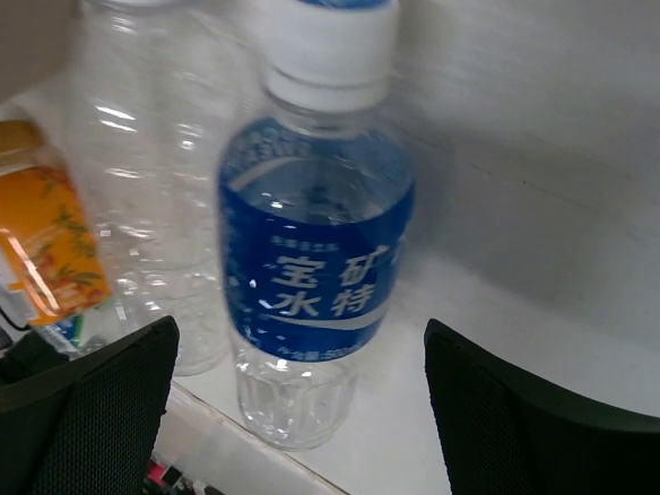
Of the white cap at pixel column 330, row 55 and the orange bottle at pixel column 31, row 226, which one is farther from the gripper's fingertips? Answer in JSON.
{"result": "orange bottle"}
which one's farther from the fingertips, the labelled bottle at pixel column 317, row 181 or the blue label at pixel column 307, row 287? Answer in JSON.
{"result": "labelled bottle"}
